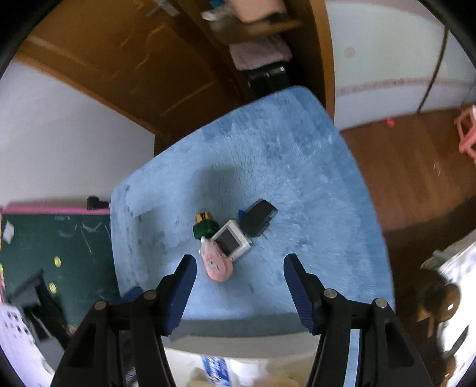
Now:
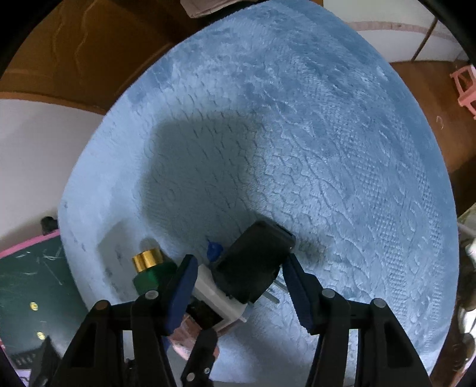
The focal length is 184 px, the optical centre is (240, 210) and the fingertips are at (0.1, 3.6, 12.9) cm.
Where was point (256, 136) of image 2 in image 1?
[267, 168]
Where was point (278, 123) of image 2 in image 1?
[277, 163]
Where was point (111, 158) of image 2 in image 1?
[182, 165]
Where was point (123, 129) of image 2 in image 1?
[198, 151]
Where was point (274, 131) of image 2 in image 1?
[274, 166]
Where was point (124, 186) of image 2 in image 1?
[187, 184]
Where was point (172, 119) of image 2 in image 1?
[231, 155]
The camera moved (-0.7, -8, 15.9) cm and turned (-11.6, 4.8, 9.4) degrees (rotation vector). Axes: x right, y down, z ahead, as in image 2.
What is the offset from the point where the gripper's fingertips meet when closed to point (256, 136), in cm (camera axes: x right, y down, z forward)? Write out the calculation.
In image 1: (267, 168)
Lens distortion: small
Without the rotation = (267, 168) rotated by (11.6, -4.8, -9.4) degrees = (242, 124)
Disparity in x = 242 - 256 = -14 px
Pixels from centre = 242 - 240 = 2 px
Depth = (focal length * move right - pixels from centre * move ahead) / disparity = (184 * (-0.7) - 2 * 15.9) / (-14) = (-128.8 - 31.8) / (-14) = -160.6 / (-14) = 11.5 cm
Right of the camera ≈ 1.1 cm
Down from the camera ≈ -4.9 cm
From the fingertips = (right, down, depth) - fingertips = (1.1, -4.9, 11.5) - (0.1, 3.6, 12.9) = (1.0, -8.5, -1.4) cm
If I closed now, would that point be between the fingertips? no
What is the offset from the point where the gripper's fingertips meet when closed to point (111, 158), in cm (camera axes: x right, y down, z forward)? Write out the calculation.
In image 1: (182, 165)
Lens distortion: too large to triangulate
Depth by eye ≈ 17.2 cm
Right of the camera ≈ -15.3 cm
Down from the camera ≈ -6.1 cm
From the fingertips = (right, down, depth) - fingertips = (-15.3, -6.1, 17.2) - (0.1, 3.6, 12.9) = (-15.4, -9.7, 4.3) cm
If I closed now, would that point be between the fingertips? no
